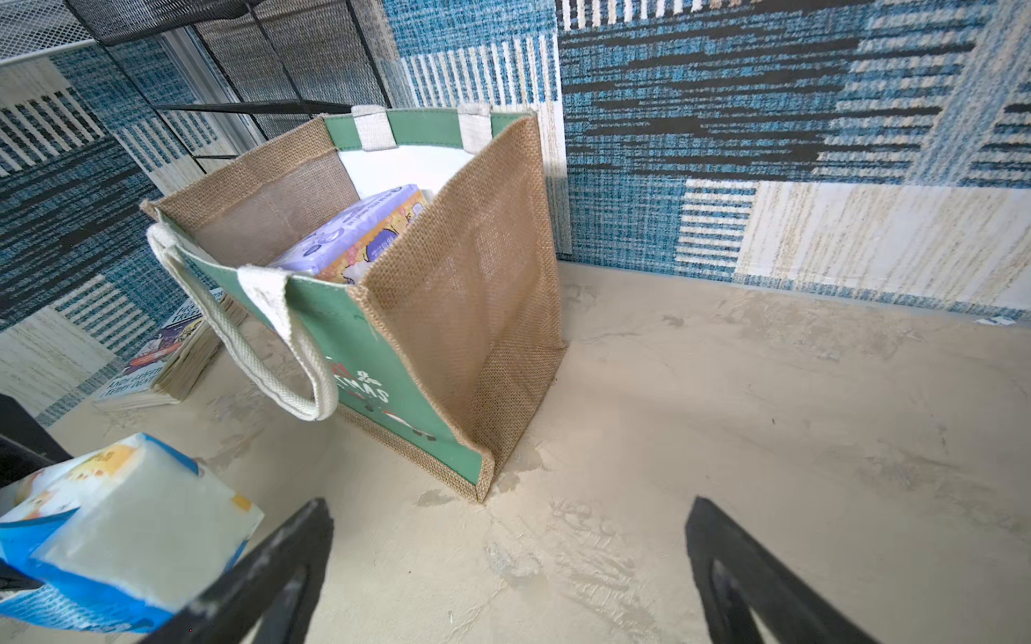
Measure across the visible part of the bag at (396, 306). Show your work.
Real size ≈ 27.5 cm
Edges: (215, 331), (558, 285)
Size in the image = √((558 − 215)² + (331 − 285)²) = 346 px
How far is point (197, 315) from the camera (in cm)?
56.5
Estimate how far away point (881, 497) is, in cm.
26.3
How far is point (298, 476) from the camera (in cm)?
36.8
